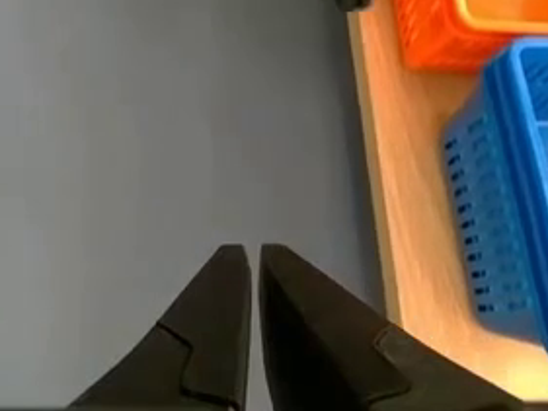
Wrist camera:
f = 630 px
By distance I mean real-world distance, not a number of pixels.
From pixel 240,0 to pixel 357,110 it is 82 millimeters.
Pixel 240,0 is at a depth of 338 millimeters.
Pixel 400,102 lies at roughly 302 millimeters from the camera.
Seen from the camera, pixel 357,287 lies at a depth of 317 millimeters.
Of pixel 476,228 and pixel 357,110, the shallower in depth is pixel 476,228.
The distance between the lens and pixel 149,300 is 284 millimeters.
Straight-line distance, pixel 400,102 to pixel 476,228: 67 millimeters.
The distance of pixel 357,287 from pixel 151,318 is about 98 millimeters.
